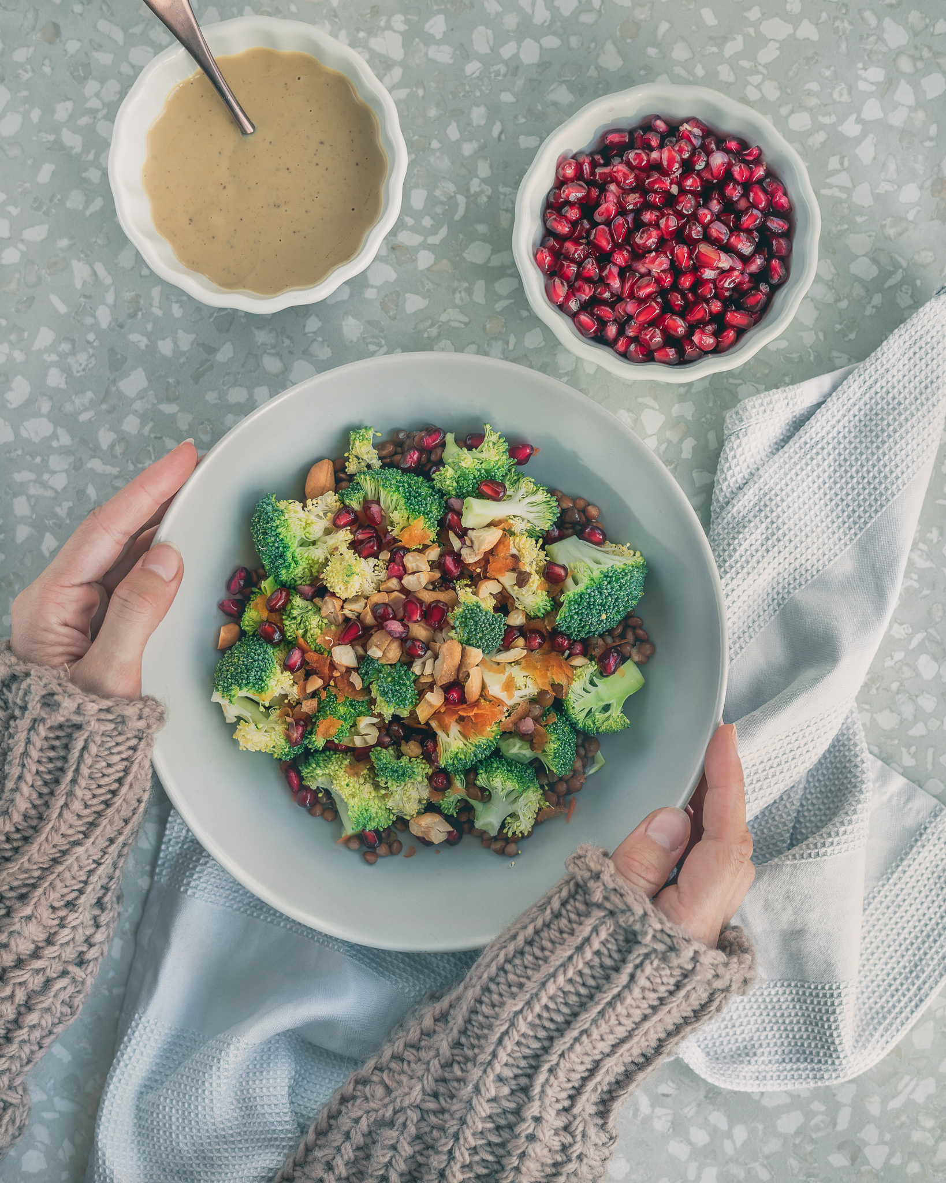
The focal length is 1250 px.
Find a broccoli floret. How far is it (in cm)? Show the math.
Position in the image: (596, 584)
Opposite edges: (580, 636), (609, 542)
Apparent size = sqrt((609 - 580)^2 + (636 - 542)^2) = 98 px
Real size ≈ 3.6 cm
Depth = focal length * real size / apparent size = 1250 * 3.6 / 98 = 45.9 cm
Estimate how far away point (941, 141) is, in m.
0.512
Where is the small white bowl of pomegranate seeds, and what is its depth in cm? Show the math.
Position in the image: (666, 233)
Opposite edges: (512, 240), (819, 226)
Apparent size = sqrt((819 - 512)^2 + (240 - 226)^2) = 307 px
Real size ≈ 11.8 cm
Depth = focal length * real size / apparent size = 1250 * 11.8 / 307 = 48.0 cm
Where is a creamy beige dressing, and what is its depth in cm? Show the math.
Position in the image: (265, 173)
Opposite edges: (168, 241), (362, 102)
Apparent size = sqrt((362 - 168)^2 + (241 - 102)^2) = 239 px
Real size ≈ 9.2 cm
Depth = focal length * real size / apparent size = 1250 * 9.2 / 239 = 48.1 cm
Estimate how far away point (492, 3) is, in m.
0.505
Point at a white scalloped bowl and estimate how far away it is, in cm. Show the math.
Position in the image: (633, 116)
Opposite edges: (524, 178), (817, 260)
Apparent size = sqrt((817 - 524)^2 + (260 - 178)^2) = 304 px
Real size ≈ 11.6 cm
Depth = focal length * real size / apparent size = 1250 * 11.6 / 304 = 47.7 cm
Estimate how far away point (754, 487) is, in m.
0.498
